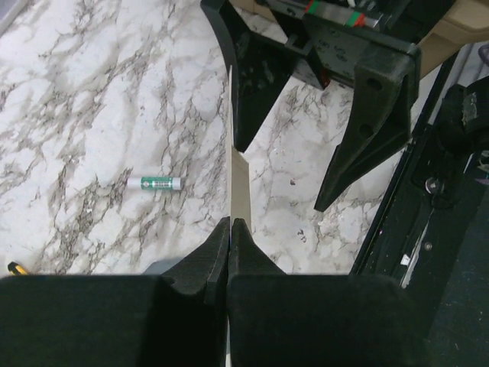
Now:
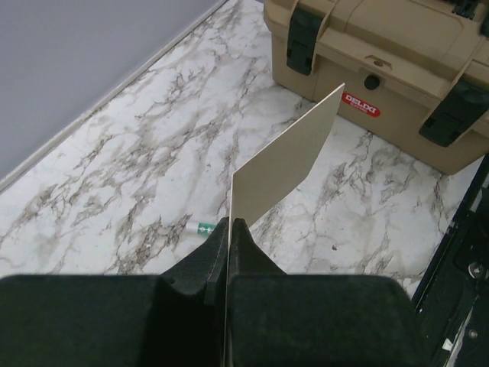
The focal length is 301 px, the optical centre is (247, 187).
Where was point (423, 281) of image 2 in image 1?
[383, 204]
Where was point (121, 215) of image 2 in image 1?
[50, 181]
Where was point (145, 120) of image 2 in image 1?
[53, 59]
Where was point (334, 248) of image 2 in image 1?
[292, 183]
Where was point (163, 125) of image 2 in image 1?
[77, 63]
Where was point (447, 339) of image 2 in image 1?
[405, 255]
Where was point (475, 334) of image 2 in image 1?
[430, 246]
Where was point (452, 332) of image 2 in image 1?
[409, 248]
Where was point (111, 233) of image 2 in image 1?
[42, 203]
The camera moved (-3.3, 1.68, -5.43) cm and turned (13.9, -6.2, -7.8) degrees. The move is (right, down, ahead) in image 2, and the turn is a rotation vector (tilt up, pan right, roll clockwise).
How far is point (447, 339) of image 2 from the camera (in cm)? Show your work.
Match in image 1: (405, 255)
Lens distortion: small
Corrected for the turn = (405, 255) rotated by (-13.9, 6.2, 7.8) degrees = (451, 374)
Disparity in y = 374 - 339 = 35 px
Pixels from centre = 374 - 187 = 187 px
Depth = (focal length · move down - pixels from centre · move ahead) / disparity = (301 · 1.68 - 187 · (-5.43)) / 35 = (505.68 - (-1015.41)) / 35 = 1521.09 / 35 = 43.5 cm
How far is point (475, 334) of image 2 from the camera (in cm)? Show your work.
Match in image 1: (430, 246)
Lens distortion: small
Corrected for the turn = (430, 246) rotated by (-13.9, 6.2, 7.8) degrees = (482, 368)
Disparity in y = 368 - 334 = 34 px
Pixels from centre = 368 - 187 = 181 px
Depth = (focal length · move down - pixels from centre · move ahead) / disparity = (301 · 1.68 - 181 · (-5.43)) / 34 = (505.68 - (-982.83)) / 34 = 1488.51 / 34 = 43.8 cm
